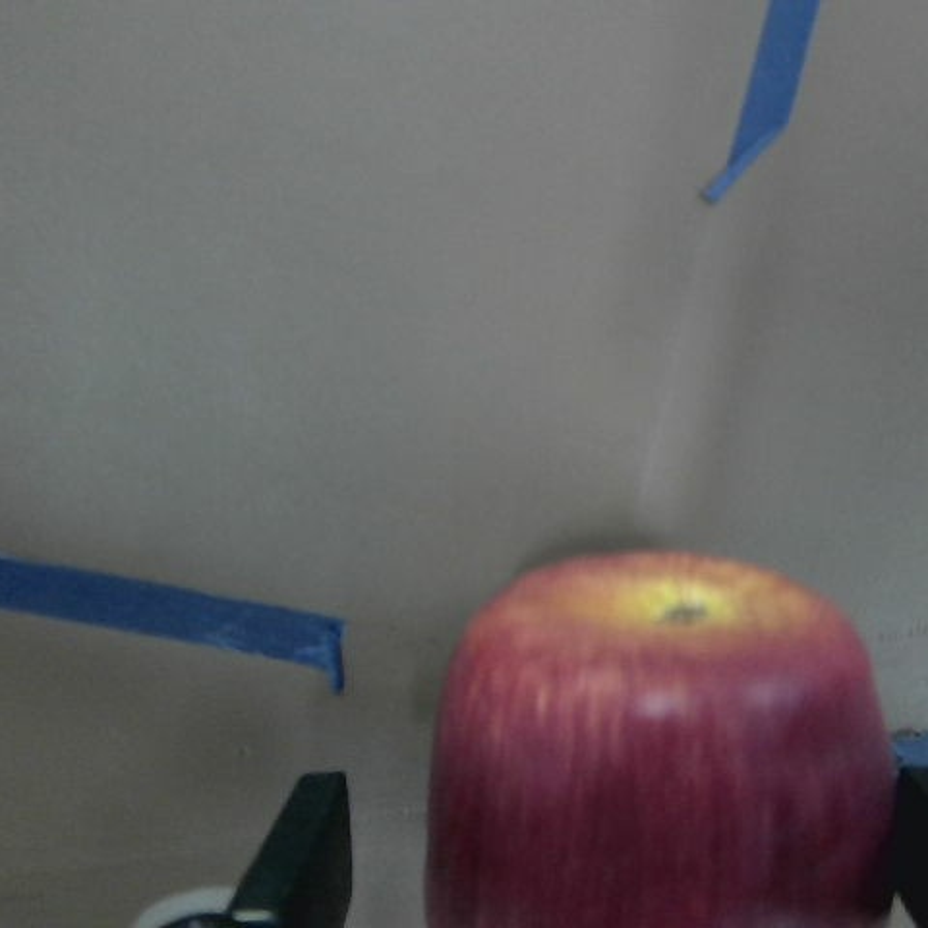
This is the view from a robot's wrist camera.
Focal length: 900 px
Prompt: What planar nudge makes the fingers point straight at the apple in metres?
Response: Go 0.005 meters to the right and 0.017 meters up.

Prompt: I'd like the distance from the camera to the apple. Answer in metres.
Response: 0.134 meters or so.

